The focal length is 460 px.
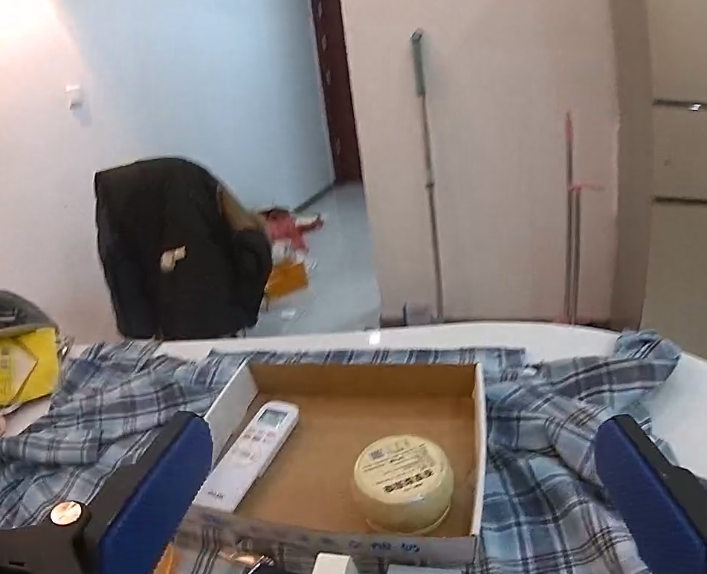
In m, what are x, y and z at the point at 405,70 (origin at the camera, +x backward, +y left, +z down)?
(-1.479, -0.171, -0.765)

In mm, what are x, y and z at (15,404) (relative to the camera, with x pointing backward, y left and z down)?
(-488, 472, 160)

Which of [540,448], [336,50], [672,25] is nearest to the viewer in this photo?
[540,448]

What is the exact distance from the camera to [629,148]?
3.833 feet

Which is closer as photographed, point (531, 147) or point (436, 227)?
point (531, 147)

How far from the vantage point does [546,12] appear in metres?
1.223

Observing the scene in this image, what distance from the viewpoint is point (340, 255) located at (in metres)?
2.904

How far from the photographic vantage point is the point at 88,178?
6.087 ft

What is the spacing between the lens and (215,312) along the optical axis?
5.135 feet

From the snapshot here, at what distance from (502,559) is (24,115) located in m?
2.121

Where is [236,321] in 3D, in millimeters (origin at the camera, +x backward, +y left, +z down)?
(-1634, 431, 126)

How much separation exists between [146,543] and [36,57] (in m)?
2.194

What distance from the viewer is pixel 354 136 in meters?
4.316

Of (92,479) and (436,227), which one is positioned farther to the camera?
(436,227)

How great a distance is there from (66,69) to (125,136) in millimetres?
511

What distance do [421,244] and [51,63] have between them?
1.843 meters

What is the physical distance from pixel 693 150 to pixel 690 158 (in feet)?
0.079

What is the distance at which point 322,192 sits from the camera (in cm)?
440.2

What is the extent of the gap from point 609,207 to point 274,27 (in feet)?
10.277

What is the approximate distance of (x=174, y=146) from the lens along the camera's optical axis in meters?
2.433

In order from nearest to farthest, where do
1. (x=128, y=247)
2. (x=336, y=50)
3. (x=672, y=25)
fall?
1. (x=672, y=25)
2. (x=128, y=247)
3. (x=336, y=50)

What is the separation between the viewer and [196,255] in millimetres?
1502
